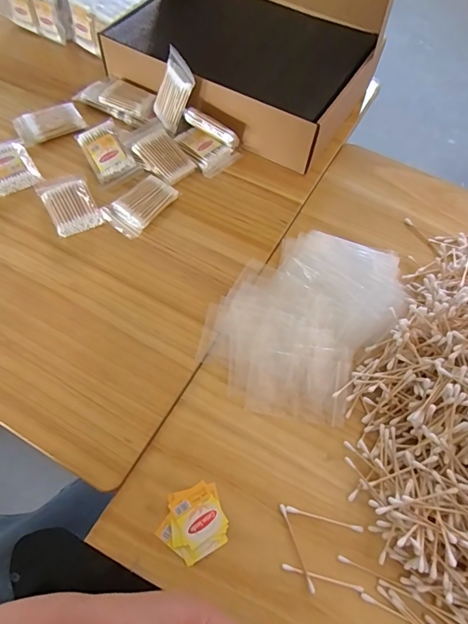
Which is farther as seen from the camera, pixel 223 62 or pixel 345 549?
pixel 223 62

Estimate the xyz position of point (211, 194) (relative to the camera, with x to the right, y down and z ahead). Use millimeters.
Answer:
(-31, -161, 530)

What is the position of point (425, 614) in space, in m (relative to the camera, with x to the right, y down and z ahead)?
(0.162, 0.257, 0.328)

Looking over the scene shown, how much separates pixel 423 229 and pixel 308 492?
1.213ft

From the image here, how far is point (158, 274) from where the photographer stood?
18.45 inches

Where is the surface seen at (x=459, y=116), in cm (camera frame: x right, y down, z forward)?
(83.3, -72.3, 143.1)

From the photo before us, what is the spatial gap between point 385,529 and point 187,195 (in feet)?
1.440

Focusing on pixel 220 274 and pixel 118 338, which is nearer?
pixel 118 338

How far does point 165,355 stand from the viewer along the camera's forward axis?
16.58 inches

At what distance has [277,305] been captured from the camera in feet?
1.440

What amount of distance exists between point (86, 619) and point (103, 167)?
48.0cm

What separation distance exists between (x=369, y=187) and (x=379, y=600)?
48.4 centimetres

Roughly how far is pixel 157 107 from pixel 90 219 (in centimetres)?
20.3

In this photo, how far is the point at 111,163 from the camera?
51.9 centimetres

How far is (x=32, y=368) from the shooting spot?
0.397 metres

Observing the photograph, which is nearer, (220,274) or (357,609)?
(357,609)

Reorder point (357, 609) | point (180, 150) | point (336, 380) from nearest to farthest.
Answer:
point (357, 609), point (336, 380), point (180, 150)

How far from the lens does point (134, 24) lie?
0.571 m

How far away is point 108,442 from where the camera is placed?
371 mm

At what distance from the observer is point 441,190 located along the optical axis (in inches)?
22.07

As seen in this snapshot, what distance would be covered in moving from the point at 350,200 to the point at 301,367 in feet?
0.883

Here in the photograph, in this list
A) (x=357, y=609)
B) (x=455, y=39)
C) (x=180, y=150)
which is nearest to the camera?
(x=357, y=609)

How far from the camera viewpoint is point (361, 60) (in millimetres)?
546
